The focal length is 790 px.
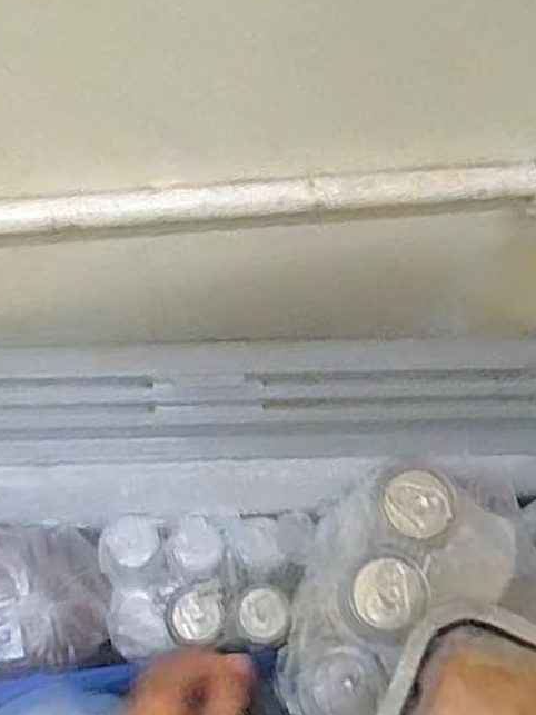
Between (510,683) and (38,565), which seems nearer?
(510,683)

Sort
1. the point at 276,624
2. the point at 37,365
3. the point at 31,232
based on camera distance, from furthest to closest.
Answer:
the point at 276,624
the point at 37,365
the point at 31,232

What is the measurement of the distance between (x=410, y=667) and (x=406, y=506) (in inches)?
4.61

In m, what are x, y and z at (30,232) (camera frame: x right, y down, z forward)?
(-0.127, -0.067, 0.415)

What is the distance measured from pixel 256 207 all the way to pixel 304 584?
1.550ft

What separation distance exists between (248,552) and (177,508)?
0.279 ft

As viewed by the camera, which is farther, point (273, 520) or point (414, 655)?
point (273, 520)

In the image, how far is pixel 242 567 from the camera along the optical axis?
31.81 inches

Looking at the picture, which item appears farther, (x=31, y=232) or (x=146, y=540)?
(x=146, y=540)

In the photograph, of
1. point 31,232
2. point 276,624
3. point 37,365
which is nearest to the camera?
point 31,232

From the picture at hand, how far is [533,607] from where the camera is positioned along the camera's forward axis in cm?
71.0

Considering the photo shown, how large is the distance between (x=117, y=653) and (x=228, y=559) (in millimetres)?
154

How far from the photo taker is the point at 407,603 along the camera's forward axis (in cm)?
54.0

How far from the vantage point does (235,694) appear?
471mm

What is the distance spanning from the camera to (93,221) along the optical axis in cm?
41.5

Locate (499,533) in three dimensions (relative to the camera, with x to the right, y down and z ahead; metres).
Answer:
(0.176, 0.134, 0.620)

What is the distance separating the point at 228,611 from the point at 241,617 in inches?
0.60

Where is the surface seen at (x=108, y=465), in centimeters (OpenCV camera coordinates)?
(-13.8, 9.3, 67.2)

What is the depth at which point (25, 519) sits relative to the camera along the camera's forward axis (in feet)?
2.758

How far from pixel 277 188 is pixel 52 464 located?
343 millimetres

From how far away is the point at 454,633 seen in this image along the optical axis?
18.77 inches

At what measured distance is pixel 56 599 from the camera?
81.6 centimetres

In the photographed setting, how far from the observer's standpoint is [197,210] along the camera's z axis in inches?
16.88
